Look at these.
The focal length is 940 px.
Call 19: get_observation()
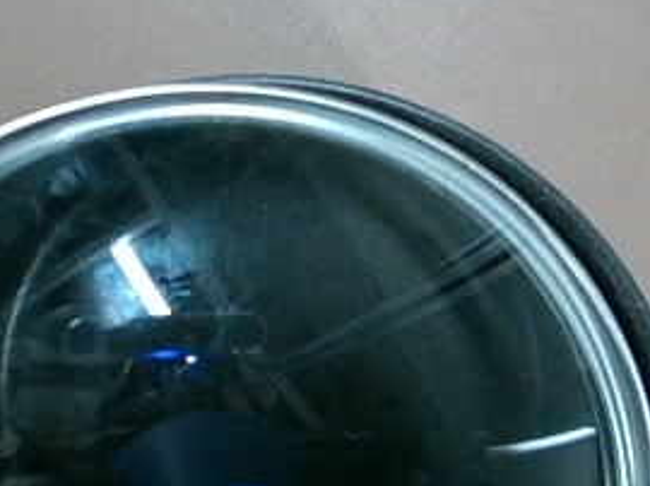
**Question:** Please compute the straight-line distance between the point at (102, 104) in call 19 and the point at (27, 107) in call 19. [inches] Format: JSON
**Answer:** {"result_in": 3.4}

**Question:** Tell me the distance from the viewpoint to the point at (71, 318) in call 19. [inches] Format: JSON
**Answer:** {"result_in": 7.1}

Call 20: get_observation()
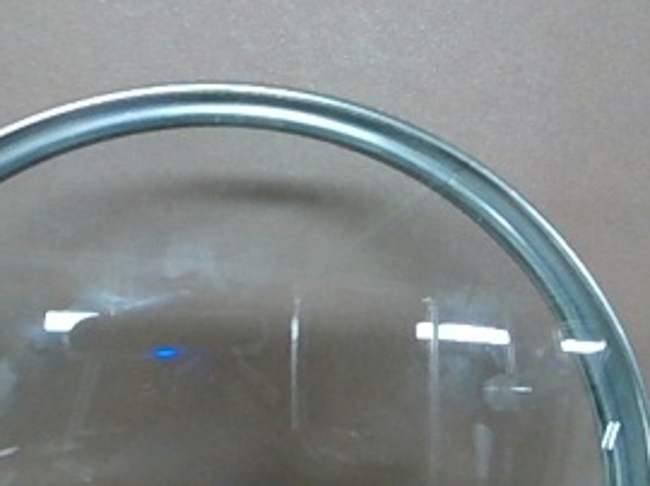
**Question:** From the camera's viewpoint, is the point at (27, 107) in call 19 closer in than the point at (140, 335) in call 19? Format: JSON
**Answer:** {"result": false}

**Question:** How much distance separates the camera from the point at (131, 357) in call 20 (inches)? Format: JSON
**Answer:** {"result_in": 9.3}

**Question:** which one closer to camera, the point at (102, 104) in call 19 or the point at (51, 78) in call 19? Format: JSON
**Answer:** {"result": "point at (102, 104) in call 19"}

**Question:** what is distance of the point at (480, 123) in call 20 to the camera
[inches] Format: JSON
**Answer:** {"result_in": 9.7}

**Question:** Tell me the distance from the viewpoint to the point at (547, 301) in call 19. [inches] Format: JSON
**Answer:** {"result_in": 7.2}

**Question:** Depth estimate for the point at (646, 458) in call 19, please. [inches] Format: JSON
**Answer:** {"result_in": 7.2}

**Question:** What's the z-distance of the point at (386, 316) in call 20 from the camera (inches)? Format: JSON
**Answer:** {"result_in": 9.3}

